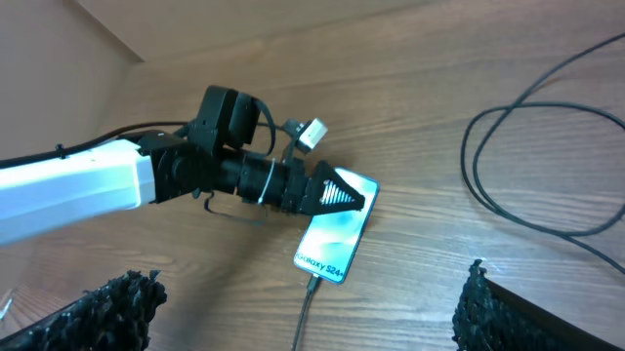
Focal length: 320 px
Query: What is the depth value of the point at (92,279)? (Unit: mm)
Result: 659
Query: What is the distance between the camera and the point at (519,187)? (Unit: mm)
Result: 401
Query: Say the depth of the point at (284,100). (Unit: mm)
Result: 643
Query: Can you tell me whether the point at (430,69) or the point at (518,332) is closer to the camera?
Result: point at (518,332)
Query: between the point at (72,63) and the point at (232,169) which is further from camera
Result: point at (72,63)
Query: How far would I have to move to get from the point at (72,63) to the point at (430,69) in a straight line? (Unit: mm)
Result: 914
